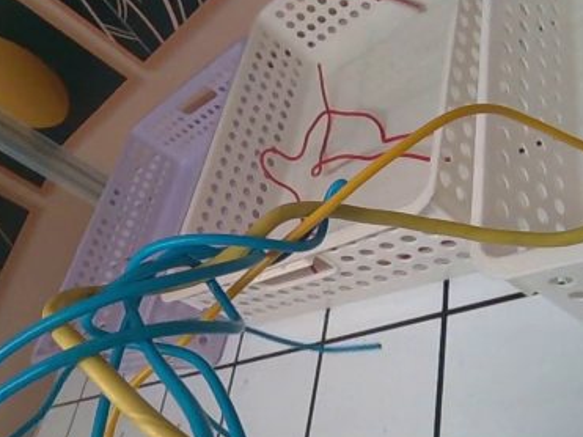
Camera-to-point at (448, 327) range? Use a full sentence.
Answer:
Looking through the camera, the point at (448, 327) is about 0.36 m away.
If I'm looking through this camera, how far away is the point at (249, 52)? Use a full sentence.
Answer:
From the lens, the point at (249, 52) is about 0.61 m away.
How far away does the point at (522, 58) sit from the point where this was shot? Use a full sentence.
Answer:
The camera is separated from the point at (522, 58) by 0.35 m.
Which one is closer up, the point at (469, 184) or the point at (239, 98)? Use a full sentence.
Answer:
Looking at the point at (469, 184) and the point at (239, 98), the camera sits closer to the point at (469, 184).
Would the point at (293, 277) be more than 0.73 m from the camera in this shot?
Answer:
No.
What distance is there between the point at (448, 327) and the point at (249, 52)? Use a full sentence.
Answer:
The distance from the point at (448, 327) to the point at (249, 52) is 0.36 m.
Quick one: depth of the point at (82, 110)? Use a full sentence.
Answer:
Relative to the camera, the point at (82, 110) sits at a depth of 0.90 m.
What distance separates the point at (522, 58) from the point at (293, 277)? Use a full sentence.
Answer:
The distance separating the point at (522, 58) and the point at (293, 277) is roughly 0.18 m.
